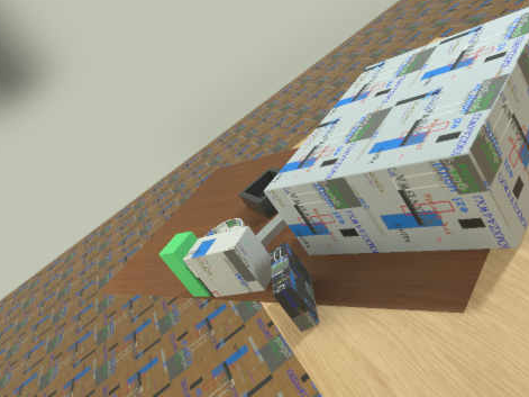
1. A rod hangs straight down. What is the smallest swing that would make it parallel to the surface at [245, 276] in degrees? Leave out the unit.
0
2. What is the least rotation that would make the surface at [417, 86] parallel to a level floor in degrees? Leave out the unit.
0
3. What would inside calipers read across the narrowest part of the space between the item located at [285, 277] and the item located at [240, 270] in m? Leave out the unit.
0.042
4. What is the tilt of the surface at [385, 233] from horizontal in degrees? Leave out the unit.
90
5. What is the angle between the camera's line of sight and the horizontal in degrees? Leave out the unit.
21
